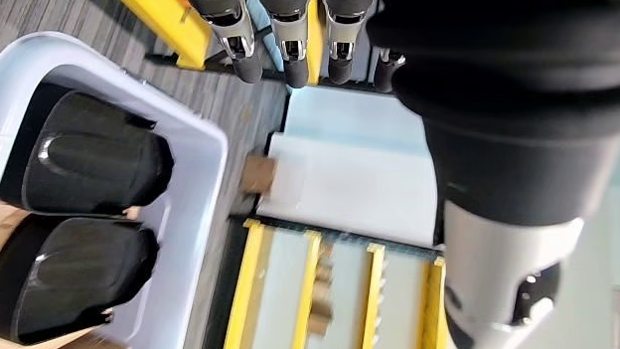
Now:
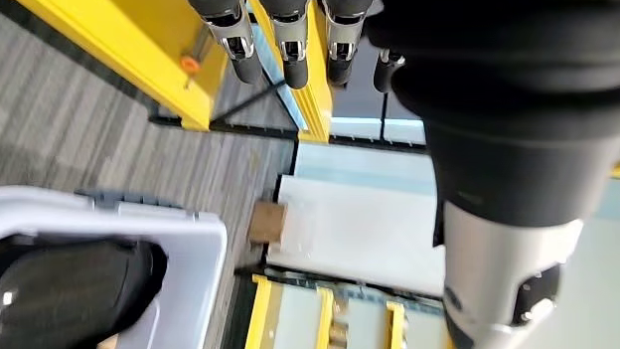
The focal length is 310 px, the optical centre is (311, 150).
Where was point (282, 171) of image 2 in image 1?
[273, 129]
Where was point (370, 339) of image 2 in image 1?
[352, 278]
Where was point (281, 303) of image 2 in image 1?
[271, 247]
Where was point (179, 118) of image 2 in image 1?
[174, 55]
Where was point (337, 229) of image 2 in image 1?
[324, 183]
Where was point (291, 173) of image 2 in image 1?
[281, 131]
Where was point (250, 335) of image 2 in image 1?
[242, 276]
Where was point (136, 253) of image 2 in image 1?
[149, 144]
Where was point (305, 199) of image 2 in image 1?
[295, 155]
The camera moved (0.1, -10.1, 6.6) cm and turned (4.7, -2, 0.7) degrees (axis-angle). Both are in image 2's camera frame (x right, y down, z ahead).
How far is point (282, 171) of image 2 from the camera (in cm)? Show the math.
Same point in image 1: (273, 129)
Lens distortion: small
Corrected for the turn = (273, 129) rotated by (-4.7, 2, -0.7) degrees = (284, 155)
Disparity in y = 155 − 171 = -16 px
Pixels from centre = 155 − 150 = 5 px
Depth = (focal length × move down − pixels from centre × move ahead) ÷ disparity = (310 × (-10.1) − 5 × 6.6) ÷ (-16) = (-3131 − 33) ÷ (-16) = -3164 ÷ (-16) = 197.8 cm
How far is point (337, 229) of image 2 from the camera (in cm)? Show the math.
Same point in image 1: (324, 183)
Lens distortion: small
Corrected for the turn = (324, 183) rotated by (-4.7, 2, -0.7) degrees = (336, 209)
Disparity in y = 209 − 229 = -20 px
Pixels from centre = 209 − 150 = 59 px
Depth = (focal length × move down − pixels from centre × move ahead) ÷ disparity = (310 × (-10.1) − 59 × 6.6) ÷ (-20) = (-3131 − 389.4) ÷ (-20) = -3520.4 ÷ (-20) = 176.0 cm
